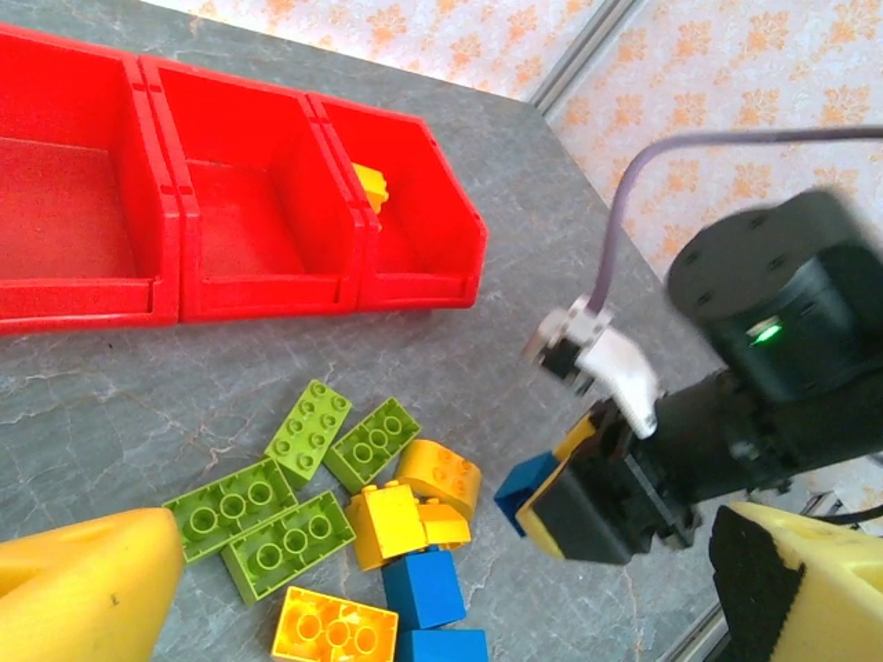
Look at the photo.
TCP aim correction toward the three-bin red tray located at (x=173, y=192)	left by 15.3 cm / up by 1.0 cm
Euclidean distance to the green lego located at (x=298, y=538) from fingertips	23.1 cm
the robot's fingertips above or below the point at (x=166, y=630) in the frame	above
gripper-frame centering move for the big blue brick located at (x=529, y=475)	right by 5.4 cm / down by 15.4 cm
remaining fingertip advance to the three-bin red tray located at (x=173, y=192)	23.9 cm
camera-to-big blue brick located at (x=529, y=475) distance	33.6 cm
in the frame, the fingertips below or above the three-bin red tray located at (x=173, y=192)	below
